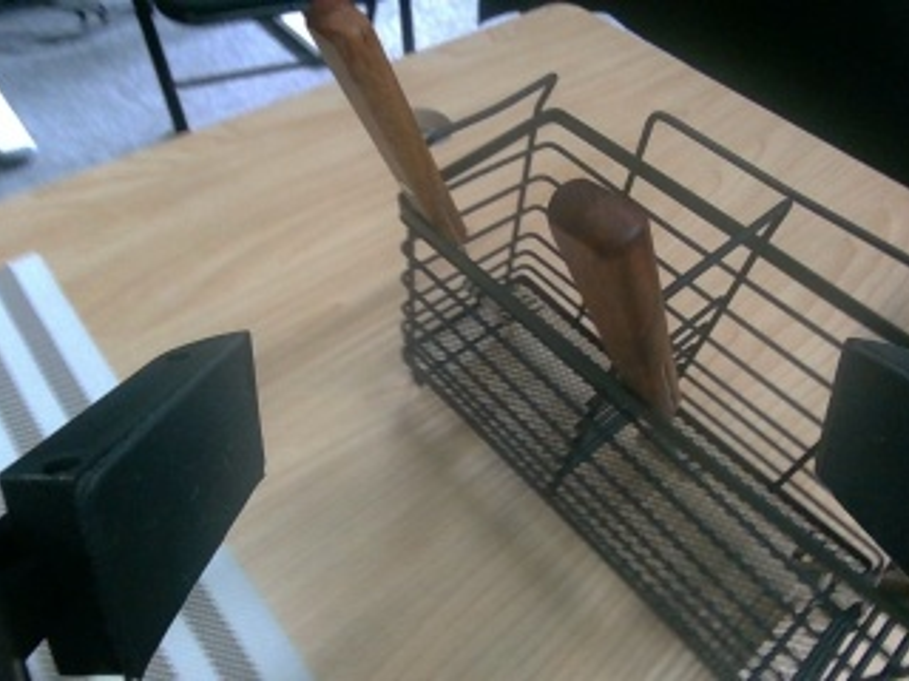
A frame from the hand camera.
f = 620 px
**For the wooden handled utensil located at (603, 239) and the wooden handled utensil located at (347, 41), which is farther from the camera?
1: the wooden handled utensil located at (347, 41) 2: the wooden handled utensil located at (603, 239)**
1

